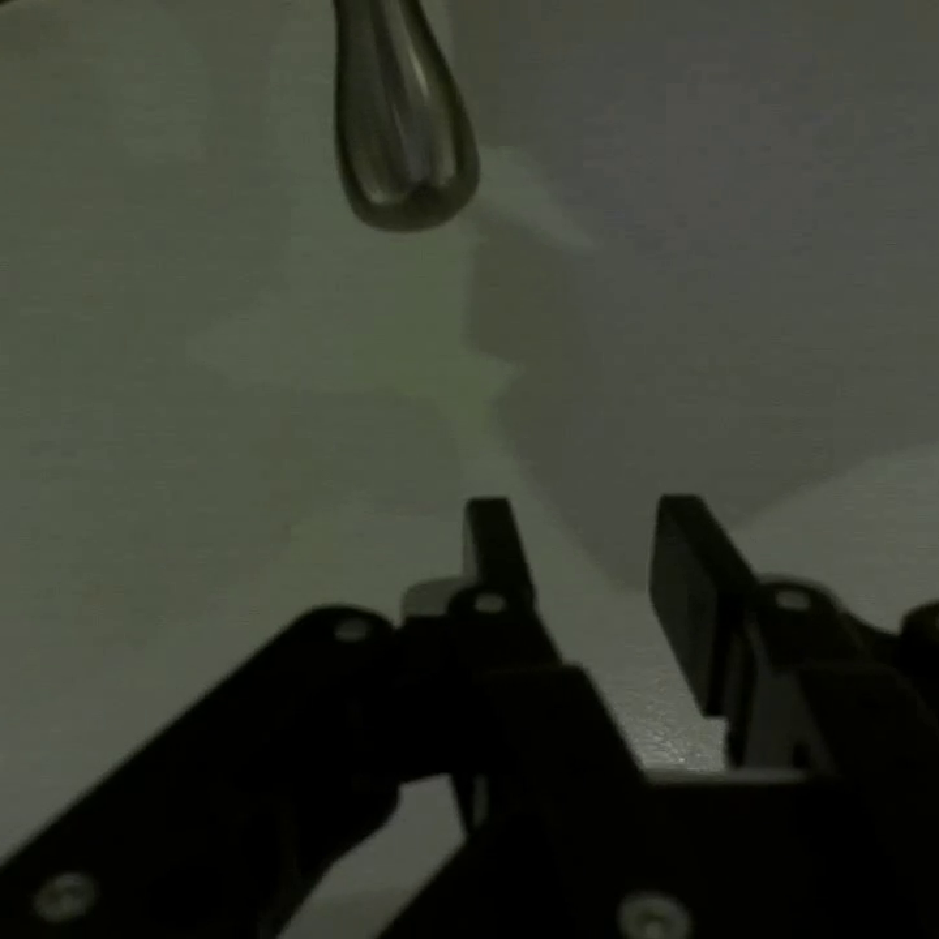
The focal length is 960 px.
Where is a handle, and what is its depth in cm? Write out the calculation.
Pixel: (406, 145)
Opposite edges: (335, 121), (463, 105)
Apparent span = √((463 − 335)² + (121 − 105)²) = 129 px
True span ≈ 2.5 cm
Depth = focal length × true span ÷ apparent span = 960 × 2.5 ÷ 129 = 18.6 cm
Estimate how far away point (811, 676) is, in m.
0.104
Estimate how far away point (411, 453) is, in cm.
33.0
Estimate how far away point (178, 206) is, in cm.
33.3
